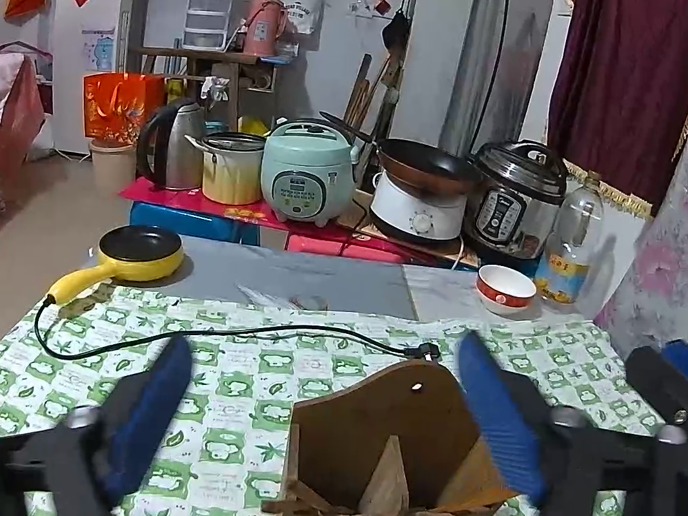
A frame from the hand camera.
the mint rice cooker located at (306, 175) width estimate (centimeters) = 21
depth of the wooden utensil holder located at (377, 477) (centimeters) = 24
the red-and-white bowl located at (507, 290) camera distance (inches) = 26
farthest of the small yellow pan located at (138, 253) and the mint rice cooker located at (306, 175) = mint rice cooker
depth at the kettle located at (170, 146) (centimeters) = 91
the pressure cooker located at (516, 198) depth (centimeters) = 83
